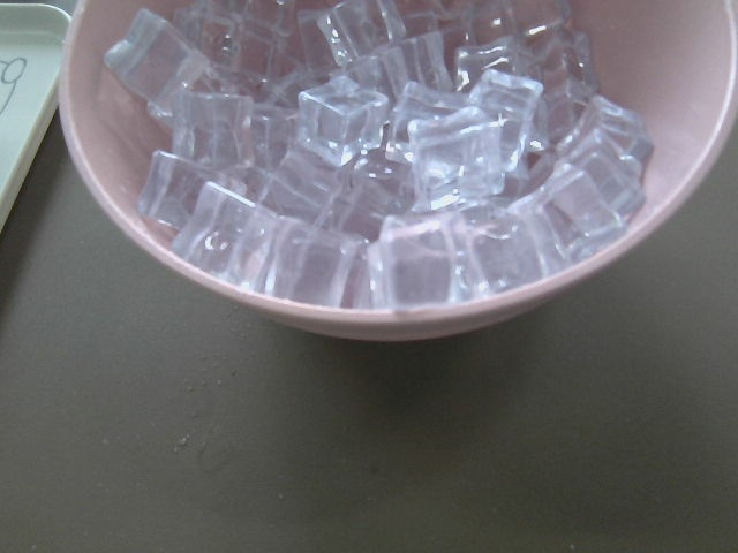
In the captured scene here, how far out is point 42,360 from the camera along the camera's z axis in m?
0.231

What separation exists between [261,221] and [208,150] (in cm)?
5.5

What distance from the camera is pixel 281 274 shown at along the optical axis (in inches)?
6.04

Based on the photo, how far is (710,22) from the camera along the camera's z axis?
0.167 meters

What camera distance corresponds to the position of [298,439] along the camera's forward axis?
0.687 feet

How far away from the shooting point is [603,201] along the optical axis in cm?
16.3

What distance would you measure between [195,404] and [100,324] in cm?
5.9

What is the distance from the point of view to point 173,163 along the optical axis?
172mm

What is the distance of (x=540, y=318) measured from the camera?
0.728ft

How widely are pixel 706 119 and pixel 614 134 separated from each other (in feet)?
0.101

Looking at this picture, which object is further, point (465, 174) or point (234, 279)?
point (465, 174)

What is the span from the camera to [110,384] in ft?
0.736

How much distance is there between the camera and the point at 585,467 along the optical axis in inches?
7.80

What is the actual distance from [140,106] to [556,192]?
152 mm

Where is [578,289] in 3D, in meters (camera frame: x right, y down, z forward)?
(0.088, 0.004, 0.226)

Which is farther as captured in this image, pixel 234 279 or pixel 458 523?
pixel 458 523

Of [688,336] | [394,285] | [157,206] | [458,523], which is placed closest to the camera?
[394,285]

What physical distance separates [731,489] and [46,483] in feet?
0.848

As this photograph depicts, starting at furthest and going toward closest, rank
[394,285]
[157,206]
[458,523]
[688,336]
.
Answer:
[688,336], [458,523], [157,206], [394,285]

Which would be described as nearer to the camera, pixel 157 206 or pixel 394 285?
pixel 394 285

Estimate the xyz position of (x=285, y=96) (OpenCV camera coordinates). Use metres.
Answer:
(-0.036, -0.079, 0.230)

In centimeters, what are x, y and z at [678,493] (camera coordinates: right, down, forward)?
(11.2, 7.7, 19.3)

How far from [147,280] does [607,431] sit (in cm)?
20.2
